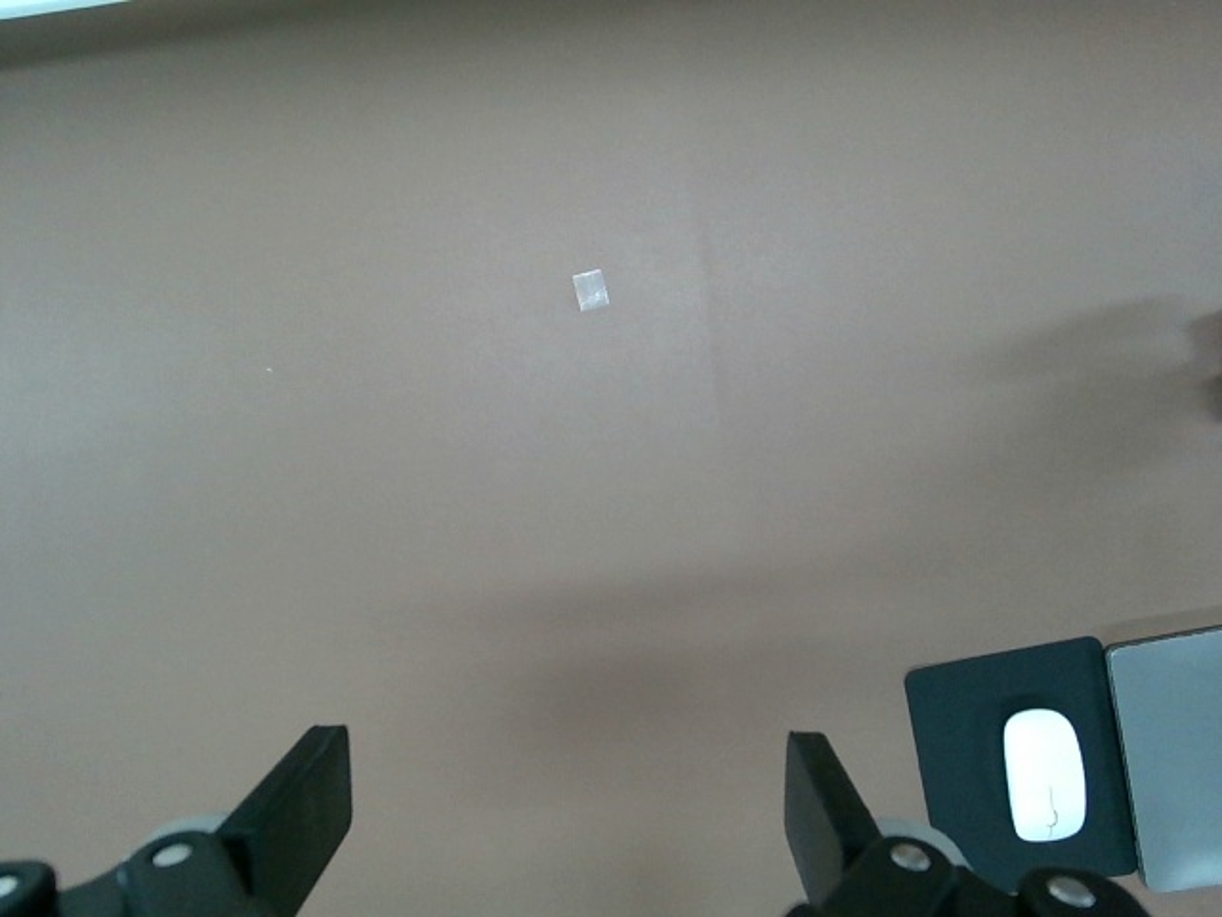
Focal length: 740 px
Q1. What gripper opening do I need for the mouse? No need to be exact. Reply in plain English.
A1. Side to side, the width of the mouse is about 62 mm.

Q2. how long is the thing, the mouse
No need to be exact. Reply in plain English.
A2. In the real world, the longest dimension of the mouse is about 112 mm.

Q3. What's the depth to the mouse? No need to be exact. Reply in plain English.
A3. The mouse sits 595 mm from the camera.

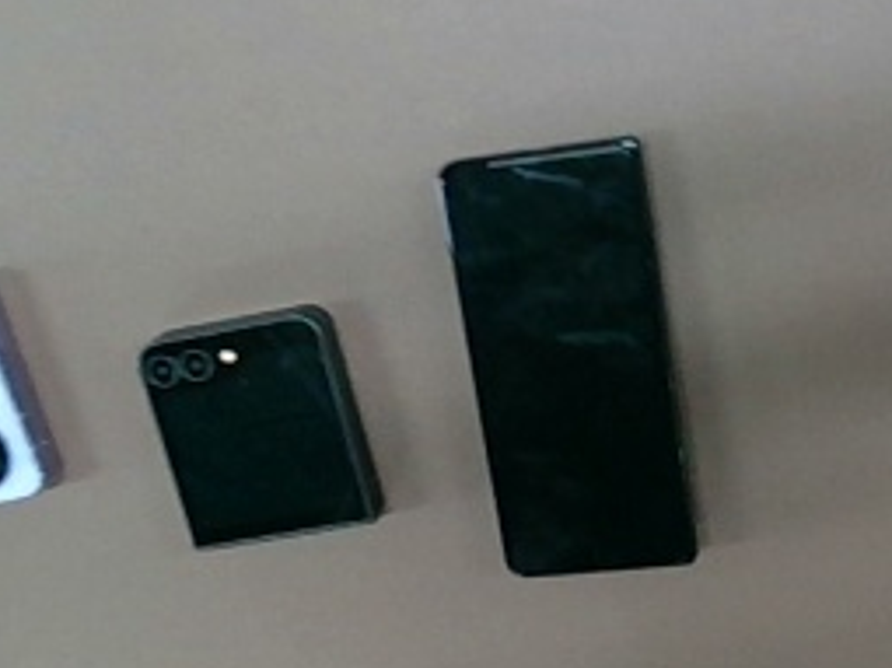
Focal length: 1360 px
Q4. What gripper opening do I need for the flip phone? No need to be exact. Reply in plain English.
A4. Side to side, the width of the flip phone is about 74 mm.

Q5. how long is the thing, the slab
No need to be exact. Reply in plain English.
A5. In the real world, the longest dimension of the slab is about 153 mm.

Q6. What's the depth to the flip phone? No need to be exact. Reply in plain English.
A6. The flip phone sits 493 mm from the camera.

